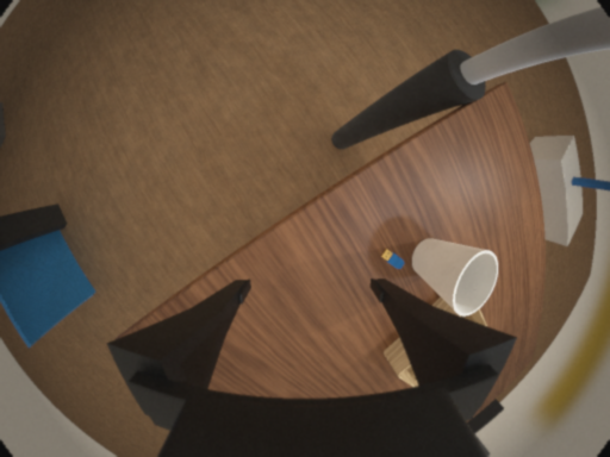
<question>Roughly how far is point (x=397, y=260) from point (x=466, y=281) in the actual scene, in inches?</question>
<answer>4 inches</answer>
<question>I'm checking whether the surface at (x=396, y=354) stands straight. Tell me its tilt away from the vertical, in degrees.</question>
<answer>0 degrees</answer>
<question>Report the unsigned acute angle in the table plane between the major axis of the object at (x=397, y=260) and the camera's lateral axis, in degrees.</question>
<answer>34 degrees</answer>
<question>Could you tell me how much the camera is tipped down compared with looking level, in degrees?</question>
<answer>76 degrees</answer>
